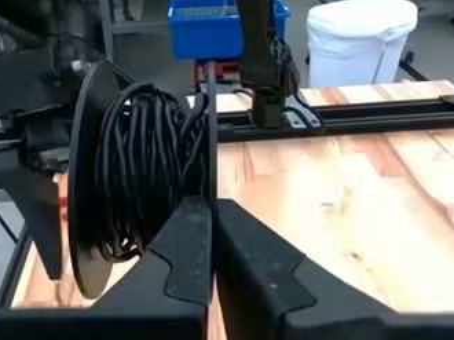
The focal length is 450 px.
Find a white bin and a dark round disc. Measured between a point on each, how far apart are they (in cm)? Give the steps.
White bin: pixel (362, 26), depth ≈ 172.7 cm
Dark round disc: pixel (83, 253), depth ≈ 12.5 cm
Gap across the image ≈ 90.5 cm
Depth gap = 172.7 - 12.5 = 160.2 cm
Total distance = √(gap across the image² + depth gap²) = √(90.5² + 160.2²) = 184.0 cm
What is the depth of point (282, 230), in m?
0.571
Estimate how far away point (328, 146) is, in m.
0.729
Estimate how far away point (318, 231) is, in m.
0.565
